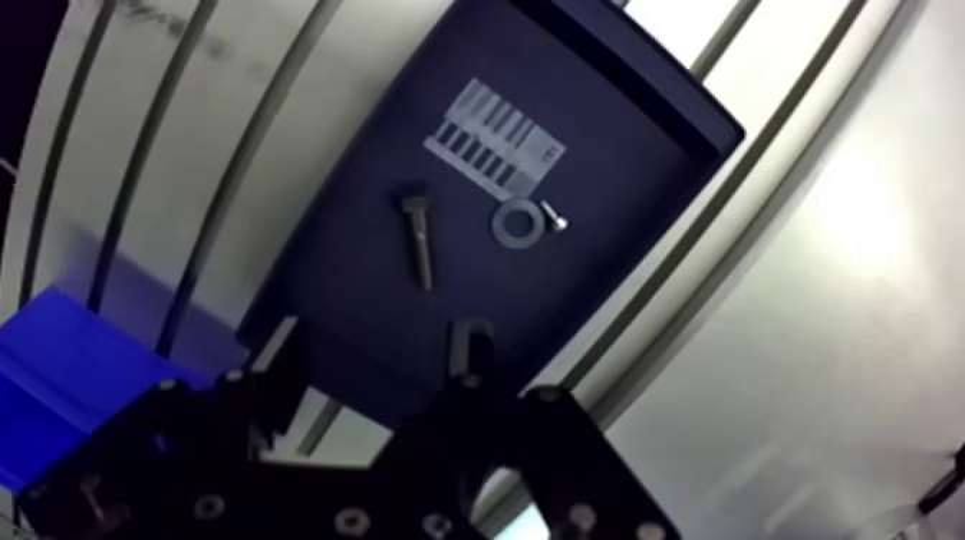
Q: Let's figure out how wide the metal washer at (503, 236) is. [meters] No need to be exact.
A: Approximately 0.02 metres.
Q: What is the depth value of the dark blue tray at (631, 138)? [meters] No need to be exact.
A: Maybe 0.23 metres.
